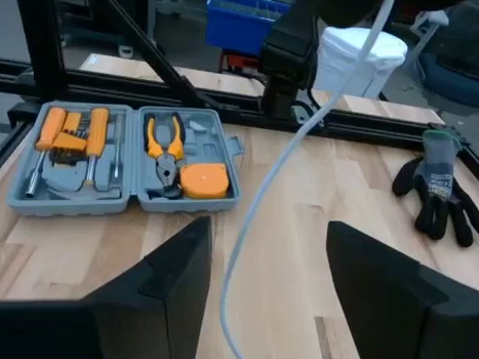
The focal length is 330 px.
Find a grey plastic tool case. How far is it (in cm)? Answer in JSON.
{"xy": [210, 148], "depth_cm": 46.9}
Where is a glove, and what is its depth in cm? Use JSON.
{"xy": [425, 174], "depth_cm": 52.3}
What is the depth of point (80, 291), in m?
0.30
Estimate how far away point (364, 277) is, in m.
0.08
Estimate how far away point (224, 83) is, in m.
0.64
